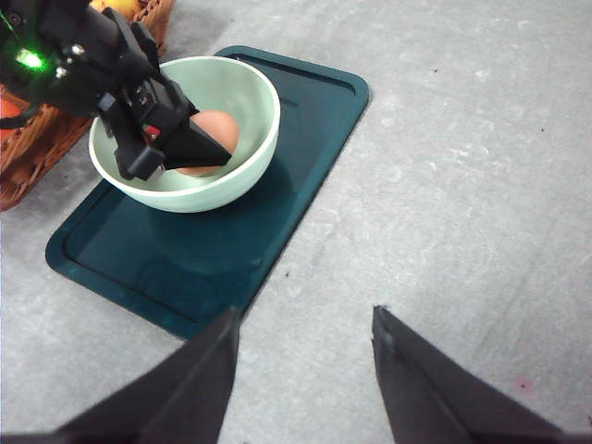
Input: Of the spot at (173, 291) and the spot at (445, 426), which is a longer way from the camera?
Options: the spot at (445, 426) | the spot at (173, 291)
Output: the spot at (173, 291)
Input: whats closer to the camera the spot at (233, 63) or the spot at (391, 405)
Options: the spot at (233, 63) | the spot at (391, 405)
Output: the spot at (391, 405)
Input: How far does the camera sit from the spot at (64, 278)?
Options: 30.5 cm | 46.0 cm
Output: 30.5 cm
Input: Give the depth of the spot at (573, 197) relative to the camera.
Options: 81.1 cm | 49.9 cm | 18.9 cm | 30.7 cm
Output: 30.7 cm
